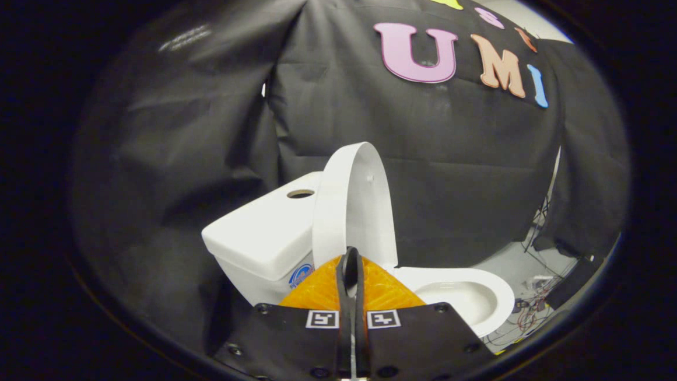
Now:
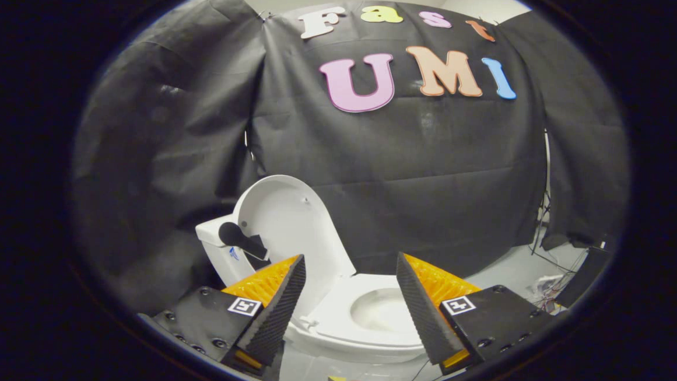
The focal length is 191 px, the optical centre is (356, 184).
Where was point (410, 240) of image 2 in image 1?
[435, 227]
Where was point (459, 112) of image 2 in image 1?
[505, 108]
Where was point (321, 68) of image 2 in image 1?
[376, 26]
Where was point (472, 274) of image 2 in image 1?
[476, 263]
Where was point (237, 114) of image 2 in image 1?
[262, 55]
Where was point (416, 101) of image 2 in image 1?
[471, 87]
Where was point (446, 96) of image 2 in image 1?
[499, 90]
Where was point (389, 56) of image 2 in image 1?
[453, 36]
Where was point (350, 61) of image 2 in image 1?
[412, 28]
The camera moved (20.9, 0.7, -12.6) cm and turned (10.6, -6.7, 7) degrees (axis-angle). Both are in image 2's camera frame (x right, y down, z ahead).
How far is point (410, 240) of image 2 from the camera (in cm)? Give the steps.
Same point in image 1: (435, 227)
Lens distortion: too large to triangulate
Estimated depth ~ 75.5 cm
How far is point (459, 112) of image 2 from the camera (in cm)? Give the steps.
Same point in image 1: (505, 108)
Lens distortion: too large to triangulate
Estimated depth ~ 66.5 cm
